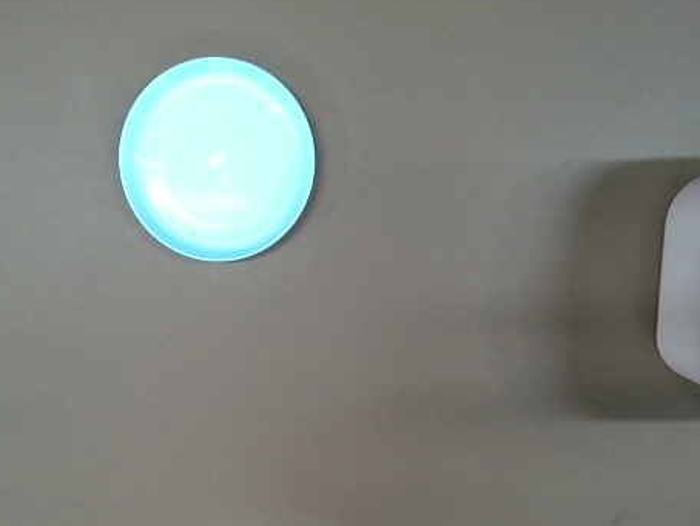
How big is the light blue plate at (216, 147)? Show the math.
Real span ≈ 18.4 cm
Opposite edges: (146, 88), (287, 230)
Span in pixels = √((287 − 146)² + (230 − 88)²) = 200 px
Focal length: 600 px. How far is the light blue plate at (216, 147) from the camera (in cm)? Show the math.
Depth = focal length × real span ÷ span in pixels = 600 × 18.4 ÷ 200 = 55.2 cm
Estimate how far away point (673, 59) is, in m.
0.549
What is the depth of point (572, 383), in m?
0.605
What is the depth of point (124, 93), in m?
0.568
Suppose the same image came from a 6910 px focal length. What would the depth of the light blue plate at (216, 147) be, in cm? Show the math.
Depth = focal length × real span ÷ span in pixels = 6910 × 18.4 ÷ 200 = 635.7 cm
